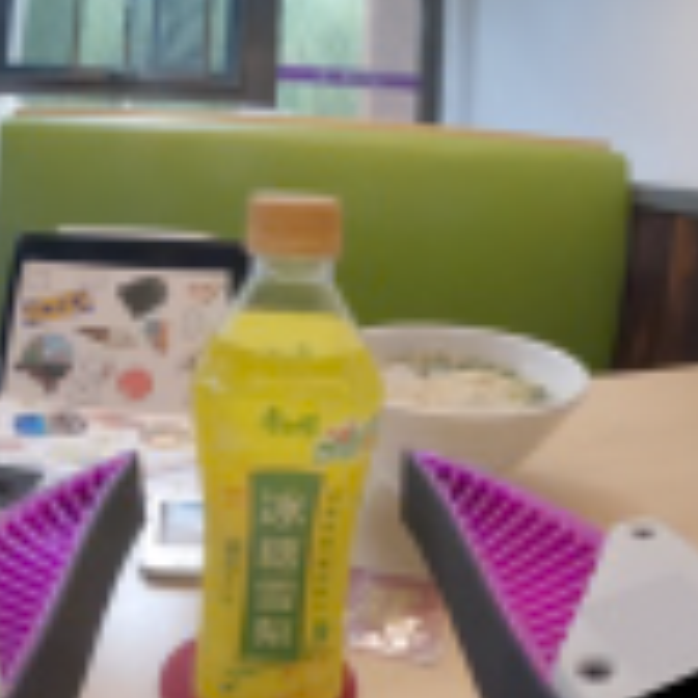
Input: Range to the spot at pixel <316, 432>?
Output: 18.3 cm
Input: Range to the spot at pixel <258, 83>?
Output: 287.1 cm
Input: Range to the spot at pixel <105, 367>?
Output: 59.6 cm
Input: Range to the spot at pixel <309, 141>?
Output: 112.6 cm
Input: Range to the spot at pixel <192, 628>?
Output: 31.6 cm
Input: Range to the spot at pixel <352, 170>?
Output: 115.1 cm
